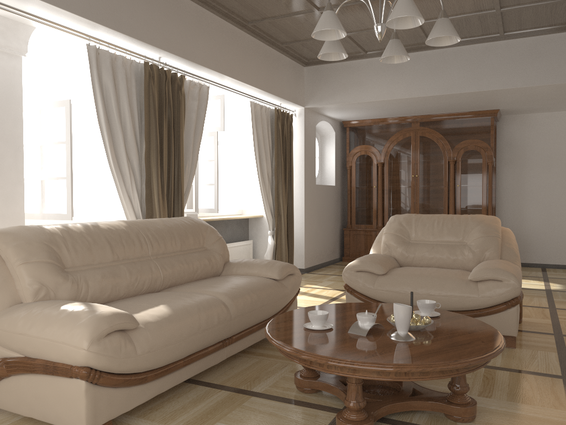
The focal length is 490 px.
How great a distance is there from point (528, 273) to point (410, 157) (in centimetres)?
234

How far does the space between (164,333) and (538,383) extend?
2.07 meters

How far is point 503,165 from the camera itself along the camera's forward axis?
7.51m

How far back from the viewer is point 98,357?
2004 mm

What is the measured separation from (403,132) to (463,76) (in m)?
1.82

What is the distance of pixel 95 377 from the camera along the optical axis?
6.63 feet

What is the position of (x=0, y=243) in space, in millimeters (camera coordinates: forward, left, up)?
(2451, 1411, -153)

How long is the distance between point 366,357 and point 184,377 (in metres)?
1.07

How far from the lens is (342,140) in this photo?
819 centimetres

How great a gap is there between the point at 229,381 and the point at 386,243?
207 centimetres

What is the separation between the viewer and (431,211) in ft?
24.5

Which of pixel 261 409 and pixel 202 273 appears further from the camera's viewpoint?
pixel 202 273

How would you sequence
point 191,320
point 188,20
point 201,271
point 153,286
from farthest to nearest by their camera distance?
1. point 188,20
2. point 201,271
3. point 153,286
4. point 191,320

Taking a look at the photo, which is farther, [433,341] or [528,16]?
[528,16]

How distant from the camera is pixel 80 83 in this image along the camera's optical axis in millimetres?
4627

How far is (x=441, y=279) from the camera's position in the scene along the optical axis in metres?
3.61

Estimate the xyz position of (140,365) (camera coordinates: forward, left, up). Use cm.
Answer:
(222, 65, -69)

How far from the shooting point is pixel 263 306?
3.24 metres

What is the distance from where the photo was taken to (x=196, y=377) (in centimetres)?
286

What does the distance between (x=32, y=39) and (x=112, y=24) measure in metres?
0.74

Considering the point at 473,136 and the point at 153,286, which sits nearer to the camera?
the point at 153,286

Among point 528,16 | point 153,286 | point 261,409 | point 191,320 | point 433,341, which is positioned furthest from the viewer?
point 528,16

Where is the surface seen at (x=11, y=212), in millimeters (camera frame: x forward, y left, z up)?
(3524, 1949, 2)
